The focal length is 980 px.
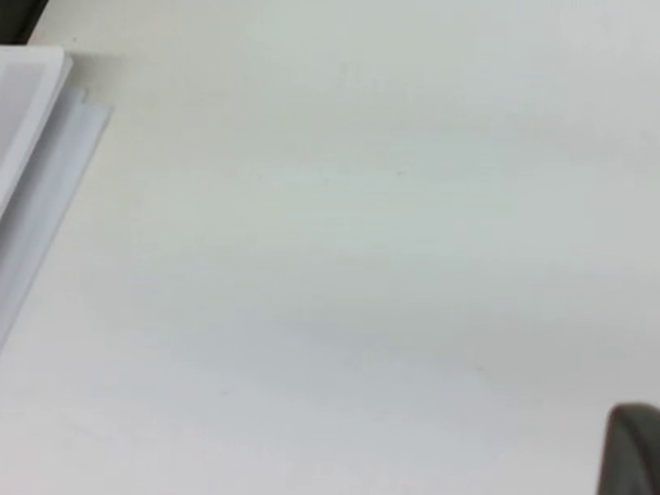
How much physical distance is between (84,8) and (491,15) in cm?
19.4

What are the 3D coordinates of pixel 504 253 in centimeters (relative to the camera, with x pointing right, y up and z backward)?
(6.4, -0.2, -36.2)

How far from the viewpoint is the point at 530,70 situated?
0.412 meters

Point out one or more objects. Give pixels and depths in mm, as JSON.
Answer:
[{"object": "bare white table", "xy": [415, 128], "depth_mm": 401}]

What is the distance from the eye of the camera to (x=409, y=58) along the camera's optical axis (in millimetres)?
424

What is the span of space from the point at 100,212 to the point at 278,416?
0.121 meters

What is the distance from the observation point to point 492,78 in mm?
412

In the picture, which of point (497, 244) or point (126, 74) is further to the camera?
point (126, 74)

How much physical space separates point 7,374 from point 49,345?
0.059 ft

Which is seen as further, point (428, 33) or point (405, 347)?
point (428, 33)

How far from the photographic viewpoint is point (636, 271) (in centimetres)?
35.2

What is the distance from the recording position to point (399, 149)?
396 millimetres

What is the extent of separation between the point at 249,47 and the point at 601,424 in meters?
0.225

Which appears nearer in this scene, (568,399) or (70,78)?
(568,399)

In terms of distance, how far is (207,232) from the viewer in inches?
15.09

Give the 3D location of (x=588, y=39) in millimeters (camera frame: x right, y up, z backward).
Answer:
(109, 88, -418)

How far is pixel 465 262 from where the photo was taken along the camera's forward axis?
0.362 metres

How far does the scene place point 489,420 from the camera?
32.7 centimetres
